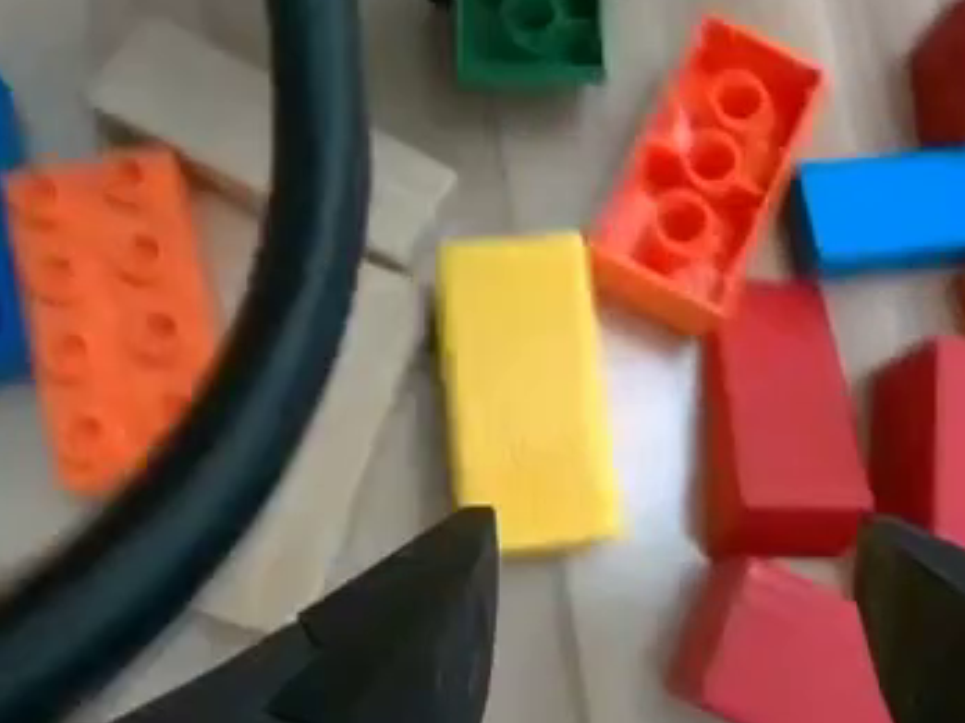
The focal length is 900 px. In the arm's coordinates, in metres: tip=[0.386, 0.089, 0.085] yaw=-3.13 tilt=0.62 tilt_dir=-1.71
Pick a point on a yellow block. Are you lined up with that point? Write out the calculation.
Yellow block: at (531, 455)
Where the gripper would land if lowered vertically: (614, 584)
Gap right in the picture ≈ -0.019 m
Gap up in the picture ≈ 0.022 m
Picture right, in the arm's axes = (cos(yaw), sin(yaw)) = (cos(-3.13), sin(-3.13)) = (-1.000, -0.012)
Picture up, in the arm's axes = (-sin(yaw), cos(yaw)) = (0.012, -1.000)
Move = gap right * picture right + gap up * picture up = -0.019 * (-1.000, -0.012) + 0.022 * (0.012, -1.000) = (0.019, -0.022) m
Target = tip + move = (0.386, 0.089) + (0.019, -0.022) = (0.405, 0.067) m
Distance to move = sqrt(0.019^2 + (-0.022)^2) = 0.029 m
Lined up (within 0.02 m)? 0.029 >= 0.02, so no
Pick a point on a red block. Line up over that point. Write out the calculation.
Red block: at (791, 500)
Where the gripper would land if lowered vertically: (614, 584)
Gap right in the picture ≈ 0.032 m
Gap up in the picture ≈ 0.016 m
Picture right, in the arm's axes = (cos(yaw), sin(yaw)) = (cos(-3.13), sin(-3.13)) = (-1.000, -0.012)
Picture up, in the arm's axes = (-sin(yaw), cos(yaw)) = (0.012, -1.000)
Move = gap right * picture right + gap up * picture up = 0.032 * (-1.000, -0.012) + 0.016 * (0.012, -1.000) = (-0.032, -0.016) m
Target = tip + move = (0.386, 0.089) + (-0.032, -0.016) = (0.354, 0.073) m
Distance to move = sqrt((-0.032)^2 + (-0.016)^2) = 0.036 m
Already lined up (within 0.02 m)? 0.036 >= 0.02, so no
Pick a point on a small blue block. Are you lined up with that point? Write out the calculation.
Small blue block: at (919, 209)
Where the gripper would land if lowered vertically: (614, 584)
Gap right in the picture ≈ 0.068 m
Gap up in the picture ≈ 0.083 m
Picture right, in the arm's axes = (cos(yaw), sin(yaw)) = (cos(-3.13), sin(-3.13)) = (-1.000, -0.012)
Picture up, in the arm's axes = (-sin(yaw), cos(yaw)) = (0.012, -1.000)
Move = gap right * picture right + gap up * picture up = 0.068 * (-1.000, -0.012) + 0.083 * (0.012, -1.000) = (-0.067, -0.084) m
Target = tip + move = (0.386, 0.089) + (-0.067, -0.084) = (0.319, 0.005) m
Distance to move = sqrt((-0.067)^2 + (-0.084)^2) = 0.107 m
Lined up (within 0.02 m)? 0.107 >= 0.02, so no
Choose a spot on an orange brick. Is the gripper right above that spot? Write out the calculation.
Orange brick: at (120, 303)
Where the gripper would land if lowered vertically: (614, 584)
Gap right in the picture ≈ -0.098 m
Gap up in the picture ≈ 0.051 m
Picture right, in the arm's axes = (cos(yaw), sin(yaw)) = (cos(-3.13), sin(-3.13)) = (-1.000, -0.012)
Picture up, in the arm's axes = (-sin(yaw), cos(yaw)) = (0.012, -1.000)
Move = gap right * picture right + gap up * picture up = -0.098 * (-1.000, -0.012) + 0.051 * (0.012, -1.000) = (0.099, -0.050) m
Target = tip + move = (0.386, 0.089) + (0.099, -0.050) = (0.485, 0.039) m
Distance to move = sqrt(0.099^2 + (-0.050)^2) = 0.111 m
Lined up (within 0.02 m)? 0.111 >= 0.02, so no
